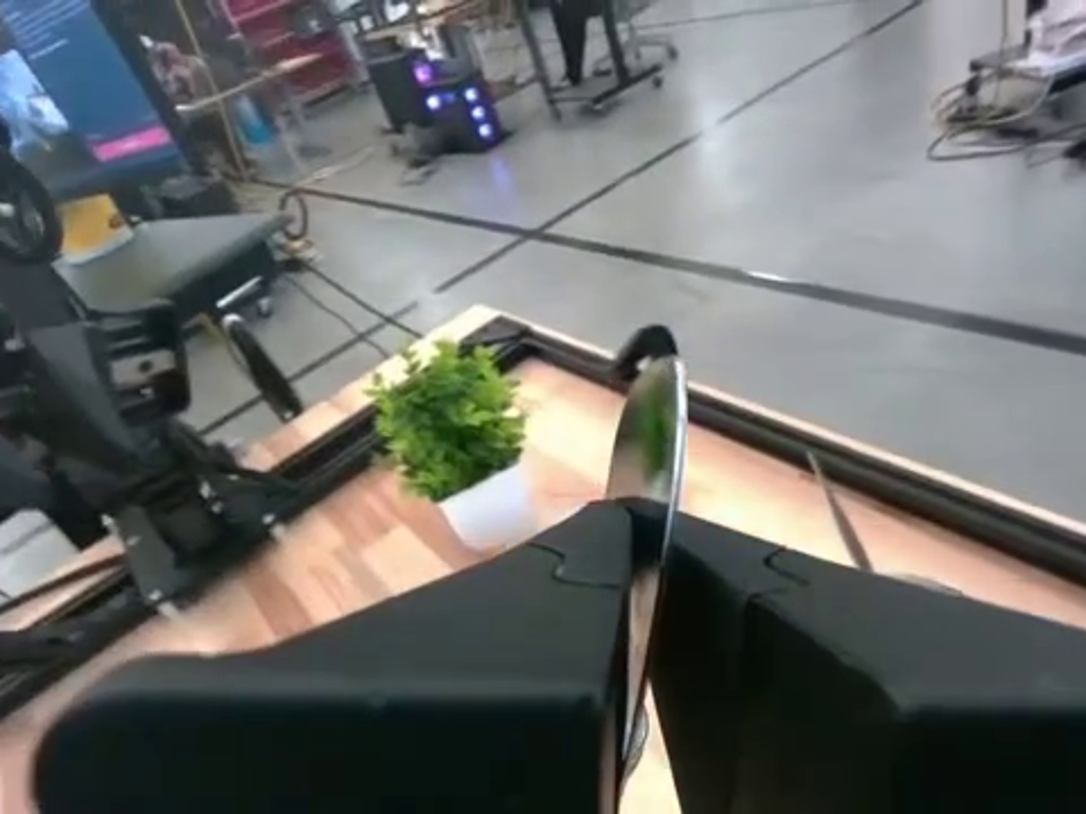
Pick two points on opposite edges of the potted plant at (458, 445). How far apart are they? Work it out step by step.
True size ≈ 9.4 cm
Edge pixels: (395, 463), (524, 428)
Apparent size = √((524 − 395)² + (463 − 428)²) = 134 px
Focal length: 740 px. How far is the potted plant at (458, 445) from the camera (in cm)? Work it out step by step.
Depth = focal length × true size ÷ apparent size = 740 × 9.4 ÷ 134 = 51.9 cm
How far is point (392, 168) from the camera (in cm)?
516.1
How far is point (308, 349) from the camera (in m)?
3.13
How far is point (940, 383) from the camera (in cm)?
189.1
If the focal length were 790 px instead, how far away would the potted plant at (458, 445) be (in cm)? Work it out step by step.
Depth = focal length × true size ÷ apparent size = 790 × 9.4 ÷ 134 = 55.4 cm
